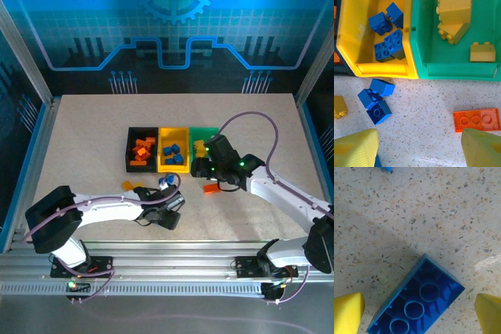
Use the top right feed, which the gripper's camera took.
distance gripper fingertips→the flat orange lego at (476, 120)? Give it in centimeters. Round it. Looks like 14 centimetres.
